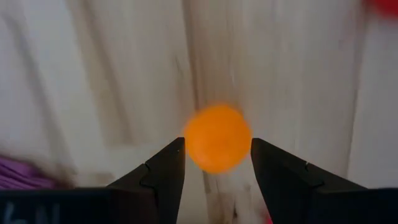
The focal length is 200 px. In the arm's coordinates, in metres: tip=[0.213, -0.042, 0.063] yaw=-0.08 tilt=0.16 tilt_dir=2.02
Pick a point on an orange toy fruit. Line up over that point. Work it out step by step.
Orange toy fruit: pixel (217, 137)
Spot straight below the gripper: (218, 127)
Gap right in the image ≈ -0.002 m
Gap up in the image ≈ -0.006 m
Image right, in the arm's axes = (cos(yaw), sin(yaw)) = (cos(-0.08), sin(-0.08)) = (0.997, -0.080)
Image up, in the arm's axes = (-sin(yaw), cos(yaw)) = (0.080, 0.997)
Move = gap right × image right + gap up × image up = -0.002 × (0.997, -0.080) + (-0.006) × (0.080, 0.997) = (-0.002, -0.006) m
Goal = tip + move = (0.213, -0.042) + (-0.002, -0.006) = (0.211, -0.048) m
Distance to move = √((-0.002)² + (-0.006)²) = 0.006 m
Lined up before moving (within 0.02 m)? 0.006 < 0.02, so yes
